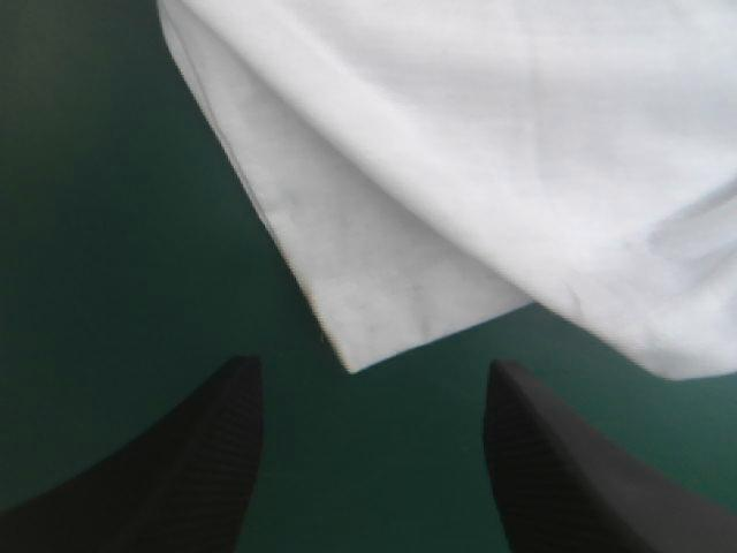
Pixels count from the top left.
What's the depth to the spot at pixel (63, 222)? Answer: It's 16.4 cm away.
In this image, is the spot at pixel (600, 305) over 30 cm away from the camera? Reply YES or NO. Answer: NO
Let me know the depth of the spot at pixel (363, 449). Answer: The depth is 17.3 cm.
